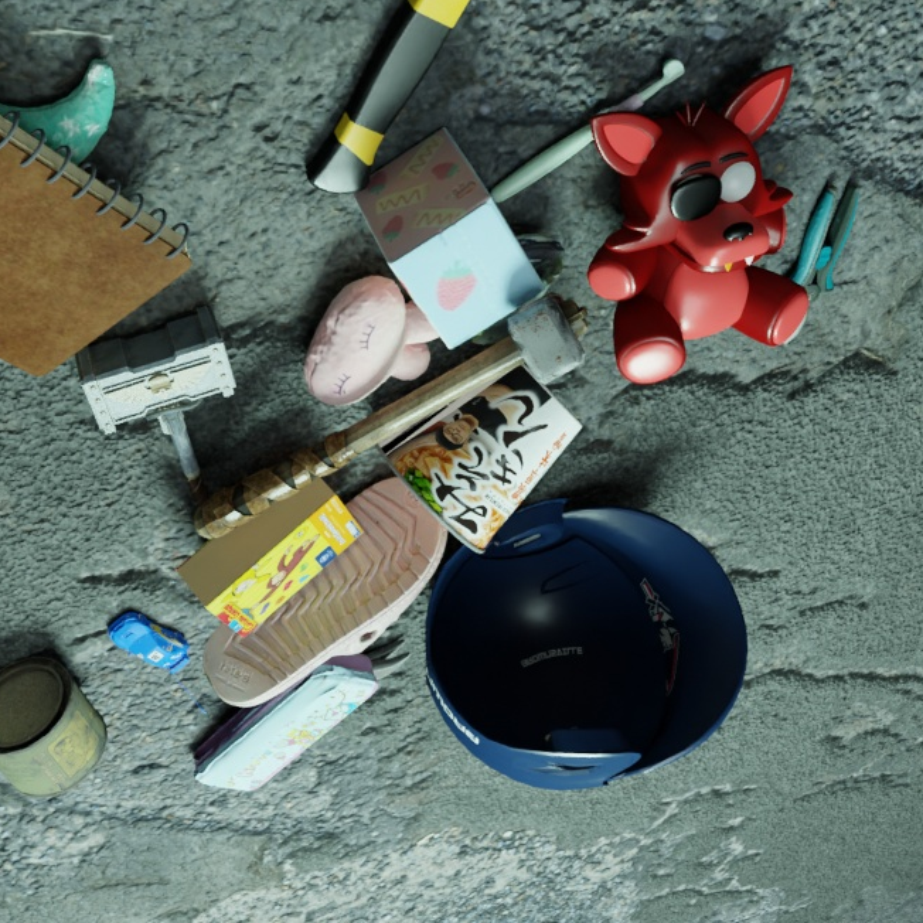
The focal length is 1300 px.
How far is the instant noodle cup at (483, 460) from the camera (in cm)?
99.0
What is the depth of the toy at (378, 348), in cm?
93.6
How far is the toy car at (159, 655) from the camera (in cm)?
108.1
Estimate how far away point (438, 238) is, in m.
0.82
